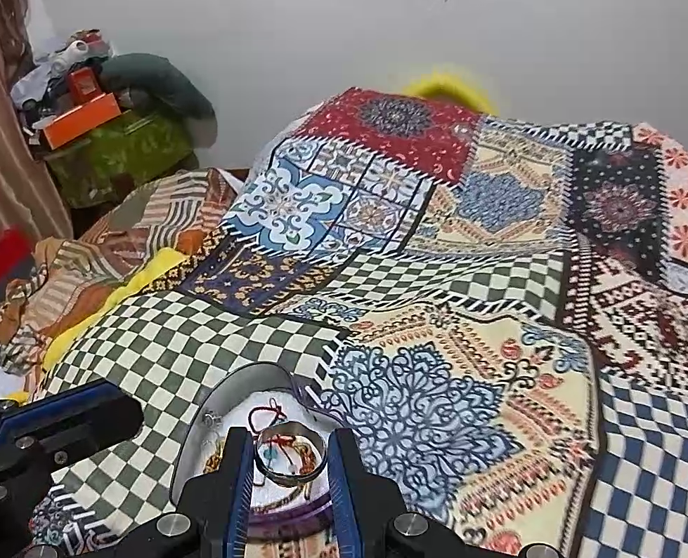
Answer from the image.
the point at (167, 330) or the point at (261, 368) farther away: point at (167, 330)
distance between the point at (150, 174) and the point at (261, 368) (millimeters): 1473
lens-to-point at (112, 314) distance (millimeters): 345
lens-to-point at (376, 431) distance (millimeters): 235
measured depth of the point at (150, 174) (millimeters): 1480
